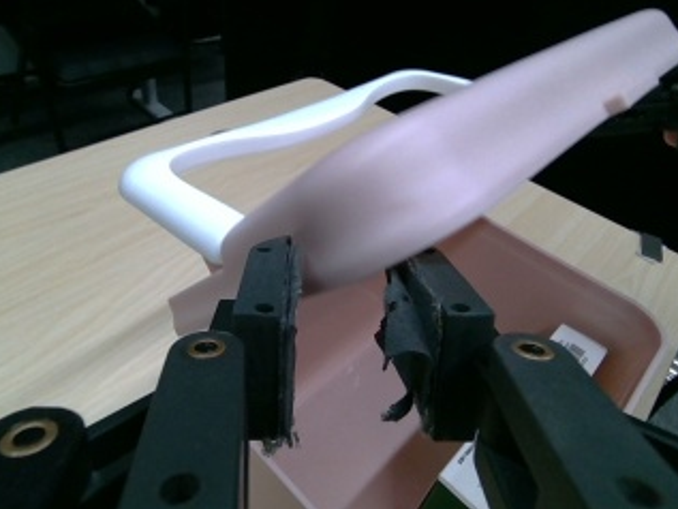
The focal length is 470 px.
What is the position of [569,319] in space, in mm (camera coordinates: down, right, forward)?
(41, 144, 304)

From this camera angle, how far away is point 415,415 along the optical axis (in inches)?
13.51

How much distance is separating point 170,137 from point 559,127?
0.525 metres

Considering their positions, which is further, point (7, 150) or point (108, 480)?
point (7, 150)

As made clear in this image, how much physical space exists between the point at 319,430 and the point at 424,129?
272 millimetres

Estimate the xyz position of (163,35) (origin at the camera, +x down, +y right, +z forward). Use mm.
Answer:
(-656, -526, 1344)

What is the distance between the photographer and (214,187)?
51.2cm

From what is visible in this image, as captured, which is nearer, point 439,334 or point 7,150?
point 439,334

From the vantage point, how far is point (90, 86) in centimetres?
116.5

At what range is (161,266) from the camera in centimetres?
41.1

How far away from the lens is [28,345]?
0.331 m

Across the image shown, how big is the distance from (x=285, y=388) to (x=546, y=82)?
0.124 m

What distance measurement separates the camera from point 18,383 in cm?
30.8

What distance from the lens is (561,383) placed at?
0.214 feet

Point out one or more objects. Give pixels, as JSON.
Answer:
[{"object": "pink lid", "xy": [488, 135]}]

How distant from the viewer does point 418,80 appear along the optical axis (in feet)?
0.888

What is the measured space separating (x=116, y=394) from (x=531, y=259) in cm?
29.4

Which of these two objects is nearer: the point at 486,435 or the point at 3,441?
the point at 3,441
